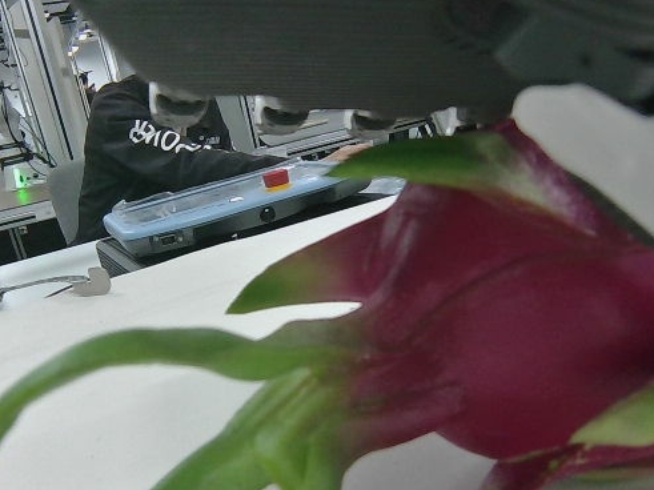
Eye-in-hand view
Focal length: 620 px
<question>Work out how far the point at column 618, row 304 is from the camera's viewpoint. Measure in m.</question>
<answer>0.13</answer>
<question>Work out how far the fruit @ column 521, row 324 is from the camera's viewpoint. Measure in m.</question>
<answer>0.14</answer>
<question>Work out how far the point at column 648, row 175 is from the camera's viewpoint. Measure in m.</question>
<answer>0.09</answer>
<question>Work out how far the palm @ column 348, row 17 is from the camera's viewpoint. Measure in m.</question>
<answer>0.08</answer>
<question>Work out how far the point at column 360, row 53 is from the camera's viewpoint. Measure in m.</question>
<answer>0.09</answer>
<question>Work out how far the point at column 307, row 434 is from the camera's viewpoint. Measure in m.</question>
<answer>0.14</answer>
